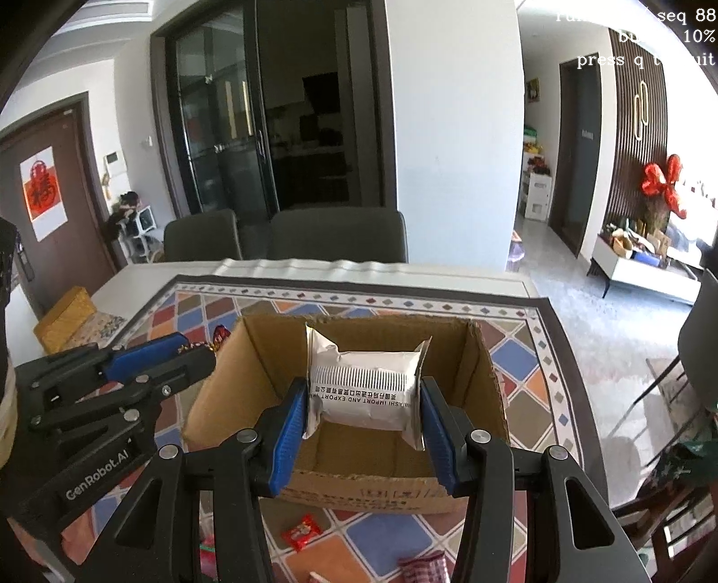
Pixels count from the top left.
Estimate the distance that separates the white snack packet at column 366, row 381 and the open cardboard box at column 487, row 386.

Roughly 5.5 in

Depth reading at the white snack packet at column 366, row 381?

Roughly 4.0 in

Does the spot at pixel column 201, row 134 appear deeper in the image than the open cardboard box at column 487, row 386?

Yes

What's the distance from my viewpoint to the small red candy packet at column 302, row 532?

Roughly 8.1 in

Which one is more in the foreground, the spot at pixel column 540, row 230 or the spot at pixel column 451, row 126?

The spot at pixel column 451, row 126

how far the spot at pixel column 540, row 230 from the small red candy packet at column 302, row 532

Roughly 131.9 in

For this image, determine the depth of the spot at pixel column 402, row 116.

Roughly 39.3 in

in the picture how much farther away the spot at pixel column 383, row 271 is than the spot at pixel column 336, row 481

Roughly 18.4 in

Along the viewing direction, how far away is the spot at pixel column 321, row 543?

Roughly 8.1 in

